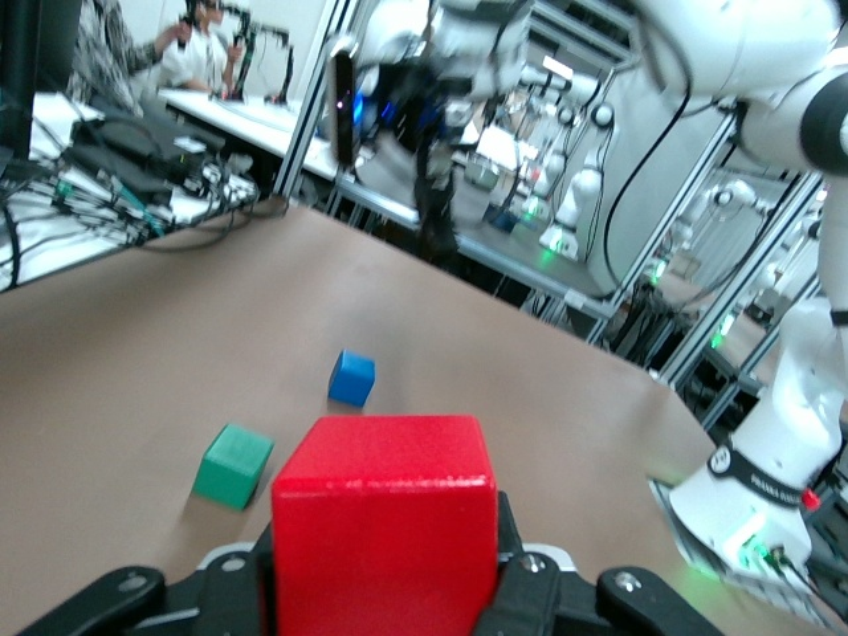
1. What is the distance between the camera and the red block at (x=384, y=502)? Measure in cm. No need to be exact. Answer in JSON.
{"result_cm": 11}
2. What is the distance between the camera and the blue cube at (x=354, y=374)? Measure in cm. No need to be exact. Answer in JSON.
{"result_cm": 68}
3. Hey, how wide's the blue cube at (x=354, y=374)? Measure in cm. No need to be exact. Answer in JSON.
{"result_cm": 6}
